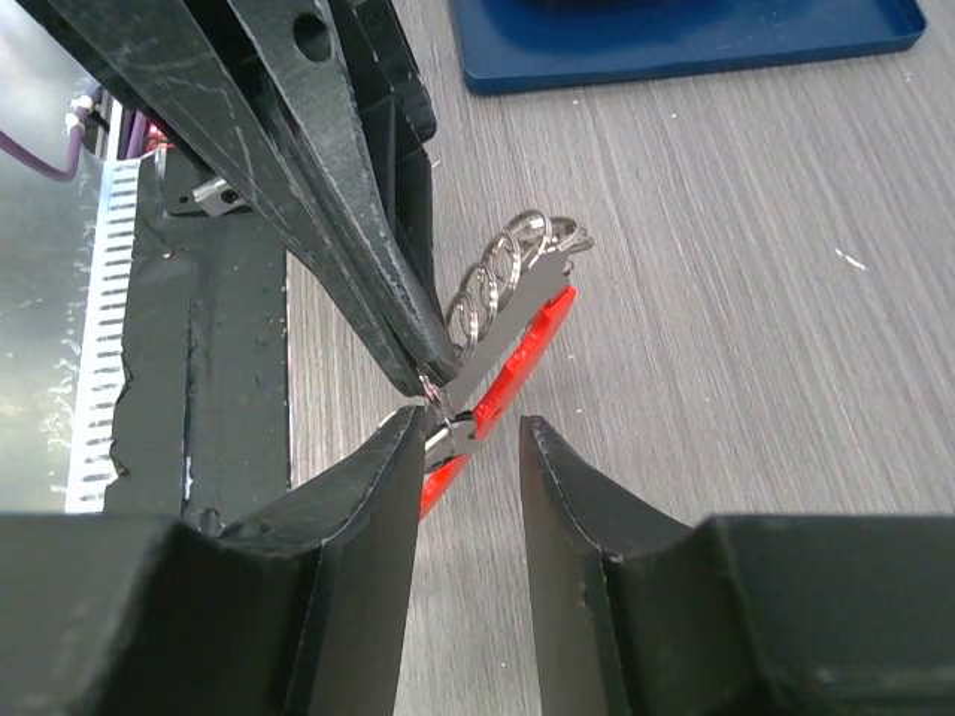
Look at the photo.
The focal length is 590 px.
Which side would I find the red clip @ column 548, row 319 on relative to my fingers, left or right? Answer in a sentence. The side of the gripper that the red clip @ column 548, row 319 is on is the right.
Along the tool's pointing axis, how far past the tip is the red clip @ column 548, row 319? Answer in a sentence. To be level with the red clip @ column 548, row 319, the gripper must still advance 3.9 cm.
